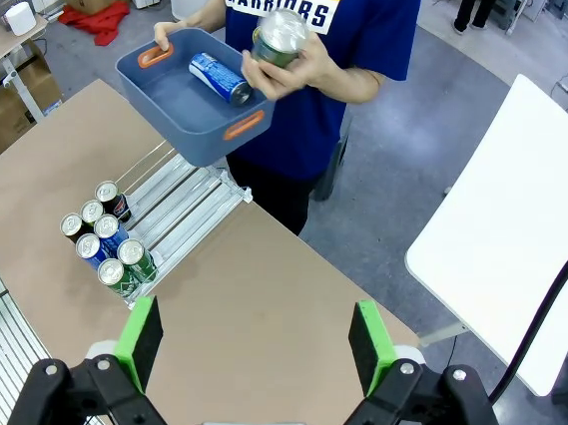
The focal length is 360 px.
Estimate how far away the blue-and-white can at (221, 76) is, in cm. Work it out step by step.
Physical size ≈ 5.2 cm
Opposite edges: (212, 89), (229, 67)
Size in the image = √((229 − 212)² + (89 − 67)²) = 28 px
Distance from the camera = focal length × physical size / size in the image = 360 × 5.2 / 28 = 66.9 cm
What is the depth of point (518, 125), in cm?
101.5
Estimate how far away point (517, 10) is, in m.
2.58
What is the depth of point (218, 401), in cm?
64.9
